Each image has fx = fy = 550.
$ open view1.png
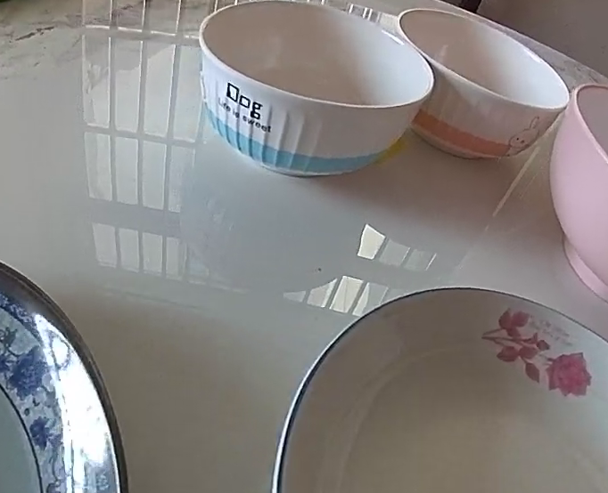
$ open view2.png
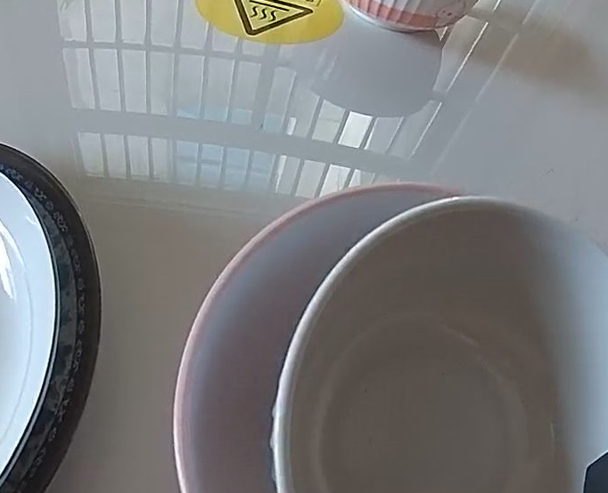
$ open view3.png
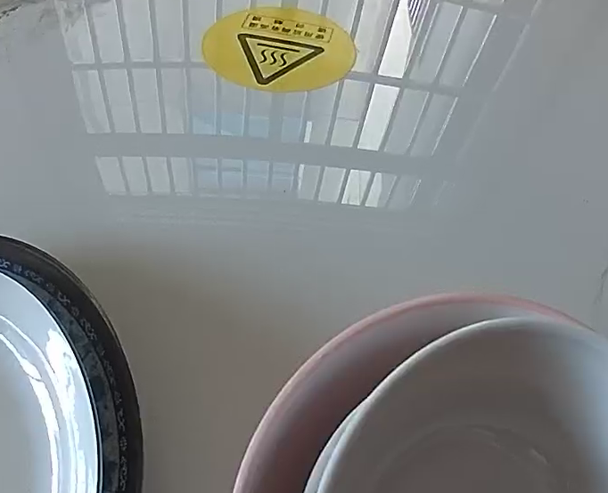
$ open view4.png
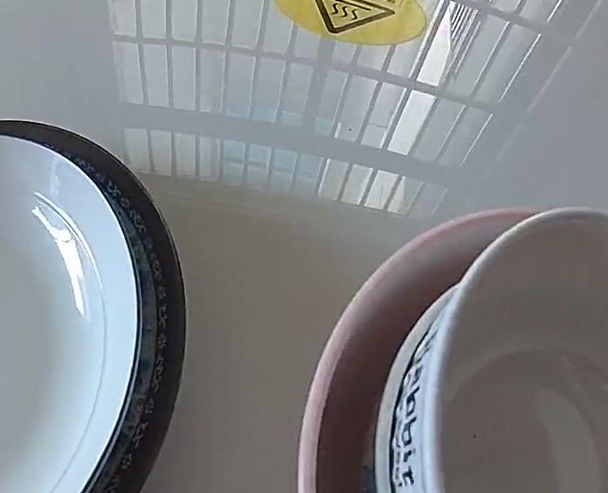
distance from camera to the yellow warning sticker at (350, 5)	329 millimetres
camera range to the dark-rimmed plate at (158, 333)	157 millimetres
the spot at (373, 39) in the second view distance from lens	347 millimetres
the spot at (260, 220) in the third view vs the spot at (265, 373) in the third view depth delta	41 millimetres
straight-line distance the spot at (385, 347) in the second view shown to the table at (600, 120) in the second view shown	320 millimetres
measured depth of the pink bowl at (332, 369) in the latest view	119 millimetres
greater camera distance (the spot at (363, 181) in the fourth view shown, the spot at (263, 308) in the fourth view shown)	The spot at (363, 181) in the fourth view shown
